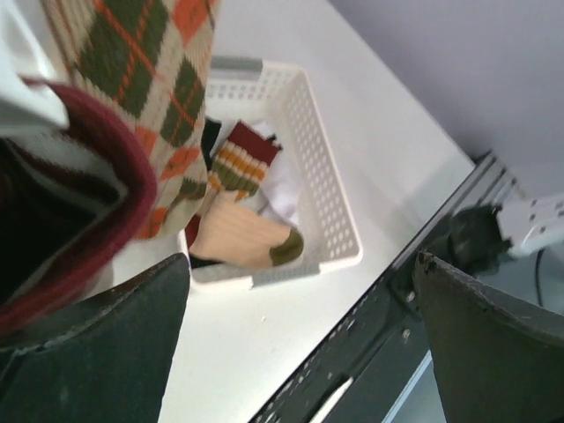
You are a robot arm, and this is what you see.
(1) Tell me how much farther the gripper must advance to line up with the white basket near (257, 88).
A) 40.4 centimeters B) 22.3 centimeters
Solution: A) 40.4 centimeters
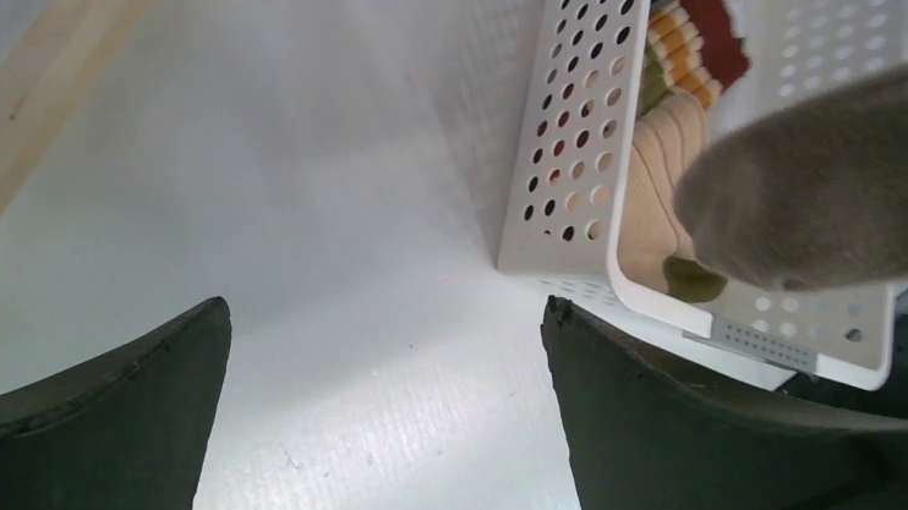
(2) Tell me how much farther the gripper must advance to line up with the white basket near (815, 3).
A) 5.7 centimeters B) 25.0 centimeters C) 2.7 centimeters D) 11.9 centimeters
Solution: B) 25.0 centimeters
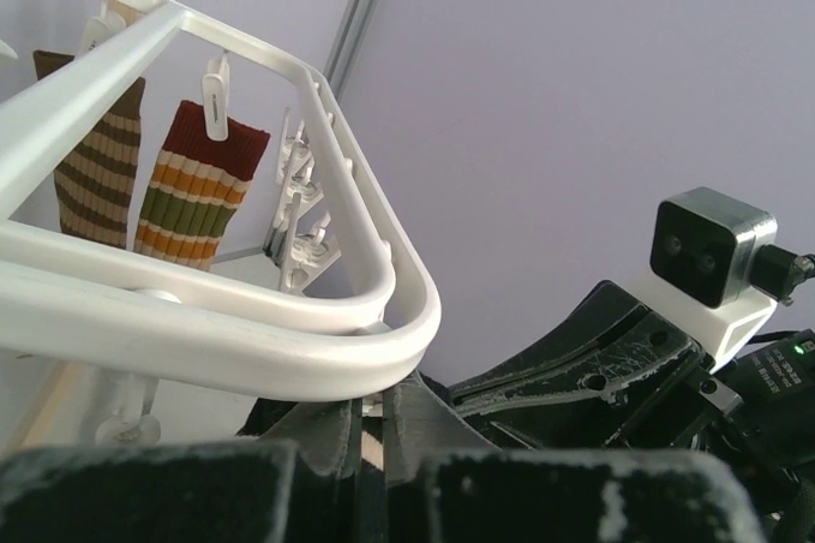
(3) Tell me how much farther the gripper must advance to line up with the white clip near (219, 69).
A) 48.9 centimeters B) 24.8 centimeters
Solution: B) 24.8 centimeters
